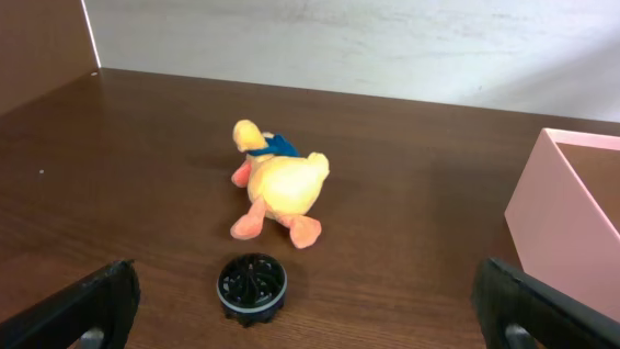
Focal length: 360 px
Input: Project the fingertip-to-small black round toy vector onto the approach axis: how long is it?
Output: 4.7 inches
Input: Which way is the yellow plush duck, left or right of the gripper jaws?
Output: left
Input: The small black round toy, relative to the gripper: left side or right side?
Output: left
